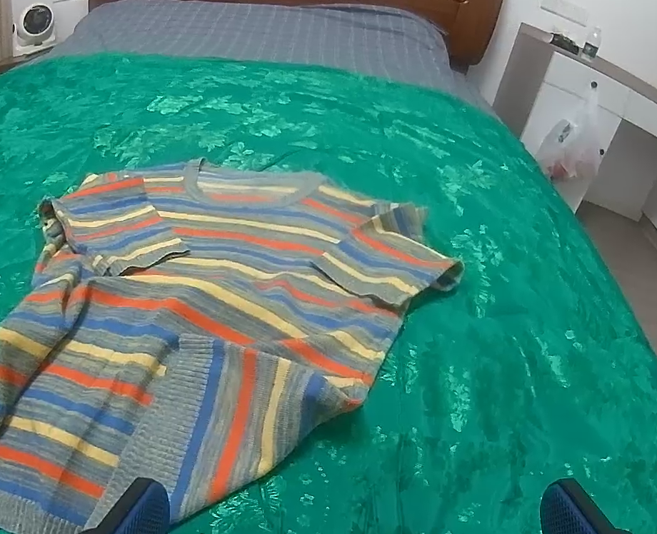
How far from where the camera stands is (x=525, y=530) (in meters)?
0.24

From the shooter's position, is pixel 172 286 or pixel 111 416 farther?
pixel 172 286

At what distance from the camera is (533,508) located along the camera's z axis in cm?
25.6

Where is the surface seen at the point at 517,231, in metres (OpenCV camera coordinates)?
(0.241, -0.053, 0.529)

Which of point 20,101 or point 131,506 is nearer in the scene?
point 131,506

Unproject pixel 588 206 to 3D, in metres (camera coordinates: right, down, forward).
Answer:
(1.380, -0.385, 2.055)

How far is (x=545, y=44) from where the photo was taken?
4.641 feet

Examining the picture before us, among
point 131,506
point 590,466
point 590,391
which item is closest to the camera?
point 131,506

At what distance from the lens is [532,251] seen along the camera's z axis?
50.0cm

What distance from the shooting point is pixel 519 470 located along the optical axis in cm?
27.7

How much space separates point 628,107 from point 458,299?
1.59 metres

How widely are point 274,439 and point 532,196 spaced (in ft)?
1.81

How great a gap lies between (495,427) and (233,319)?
222mm

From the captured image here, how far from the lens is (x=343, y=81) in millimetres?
993

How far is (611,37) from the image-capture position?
1580mm

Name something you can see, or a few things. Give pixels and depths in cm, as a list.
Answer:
- desk (633, 101): 135.5 cm

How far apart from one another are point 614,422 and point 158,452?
0.38m

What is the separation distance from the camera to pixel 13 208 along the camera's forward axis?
0.43m
